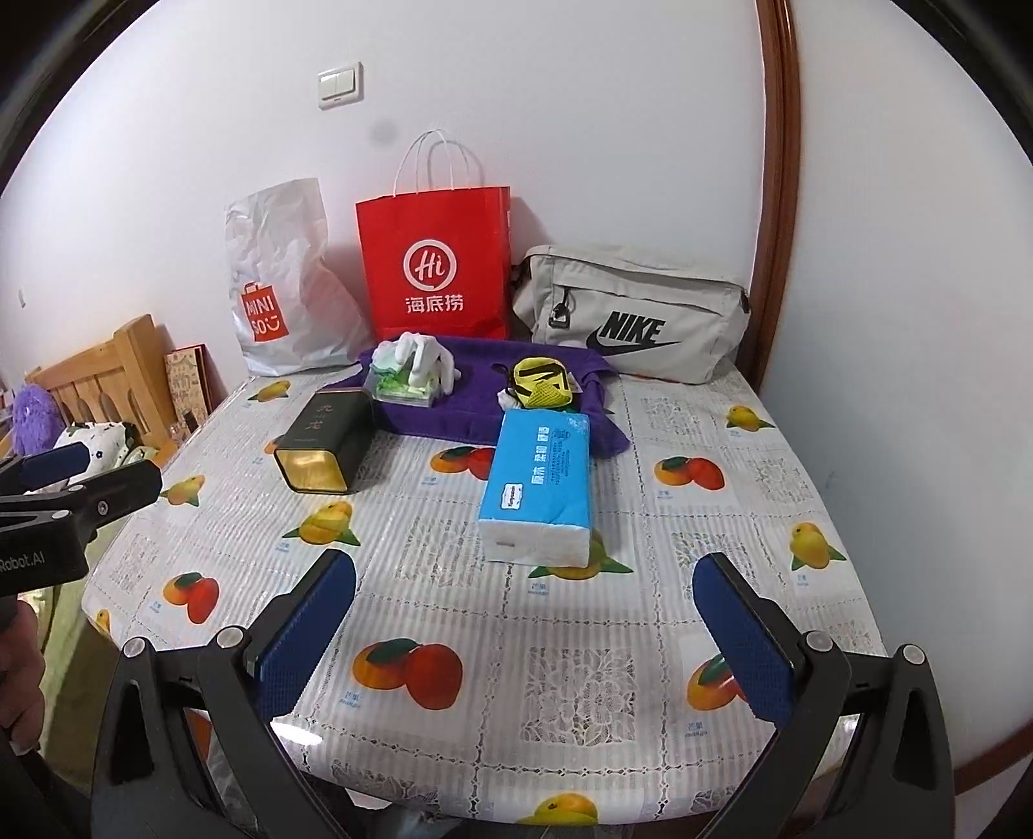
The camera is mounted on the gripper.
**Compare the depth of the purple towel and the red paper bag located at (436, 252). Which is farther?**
the red paper bag

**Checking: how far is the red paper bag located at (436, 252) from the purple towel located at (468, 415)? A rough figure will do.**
29 cm

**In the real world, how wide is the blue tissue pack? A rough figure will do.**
8 cm

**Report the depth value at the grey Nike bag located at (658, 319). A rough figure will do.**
55 cm

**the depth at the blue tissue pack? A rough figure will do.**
30 cm

